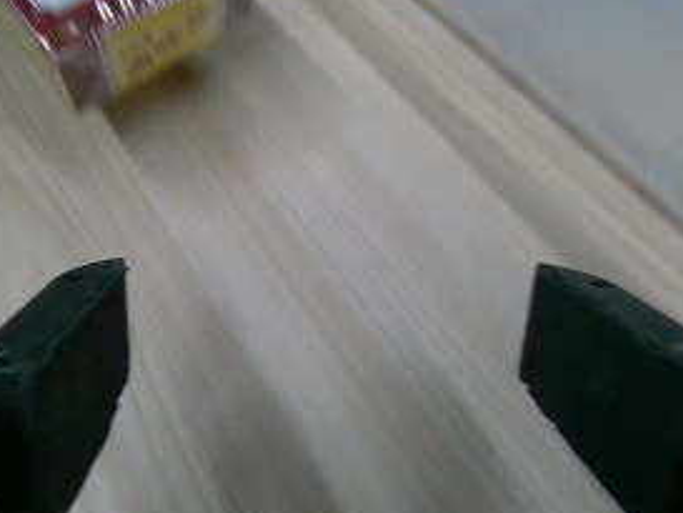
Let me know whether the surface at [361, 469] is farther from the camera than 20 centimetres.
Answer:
nope
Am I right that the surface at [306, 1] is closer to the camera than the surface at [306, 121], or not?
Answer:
nope
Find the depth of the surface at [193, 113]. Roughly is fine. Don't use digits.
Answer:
seventeen centimetres
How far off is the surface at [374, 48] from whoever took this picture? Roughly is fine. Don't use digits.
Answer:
eighteen centimetres
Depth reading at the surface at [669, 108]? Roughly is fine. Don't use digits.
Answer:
seventeen centimetres
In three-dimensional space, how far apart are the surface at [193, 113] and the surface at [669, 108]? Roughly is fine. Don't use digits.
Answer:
fourteen centimetres
